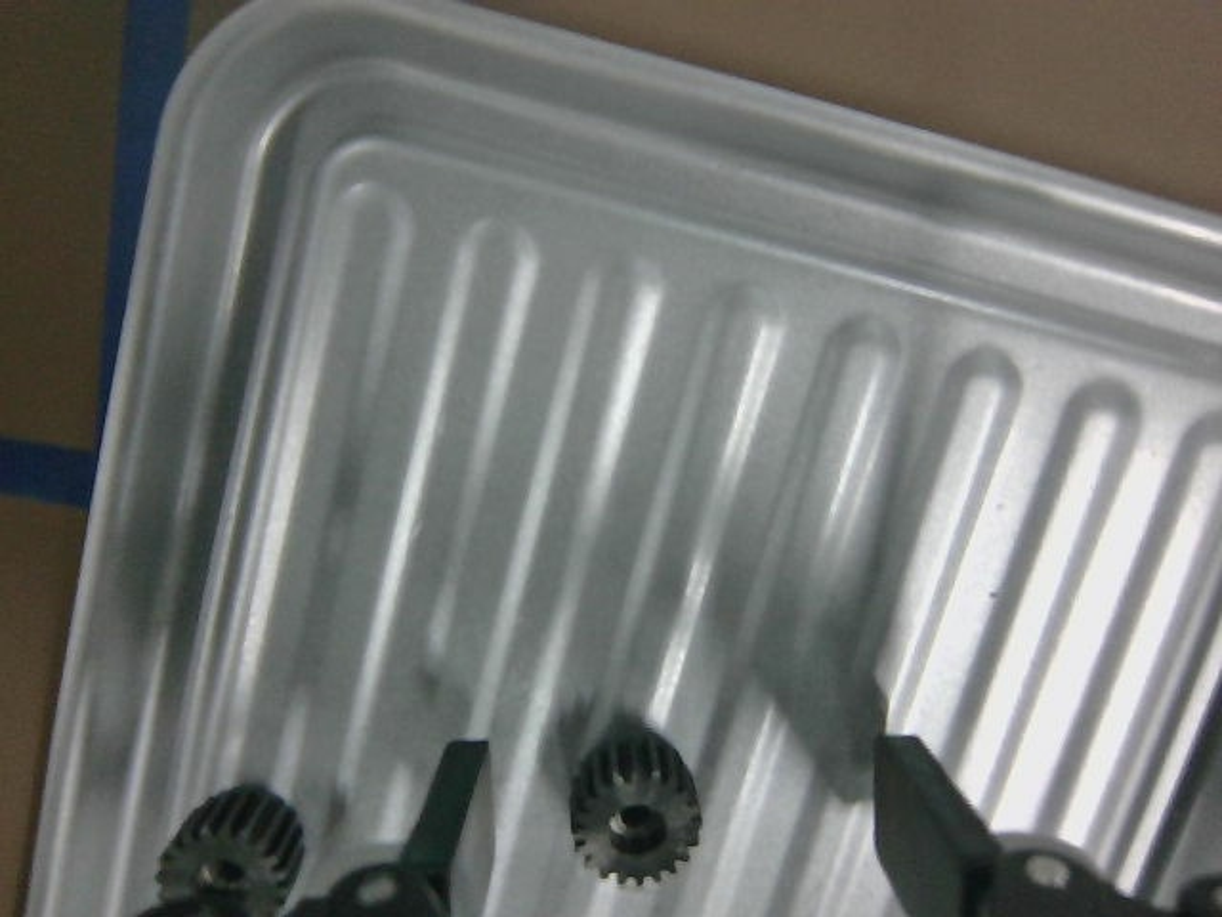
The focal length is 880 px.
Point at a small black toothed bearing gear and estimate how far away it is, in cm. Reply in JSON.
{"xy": [634, 807], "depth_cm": 14.5}
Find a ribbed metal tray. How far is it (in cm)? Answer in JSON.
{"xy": [575, 381], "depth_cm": 14.3}
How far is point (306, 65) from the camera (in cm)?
13.2
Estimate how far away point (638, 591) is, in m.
0.148
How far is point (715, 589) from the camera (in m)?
0.148
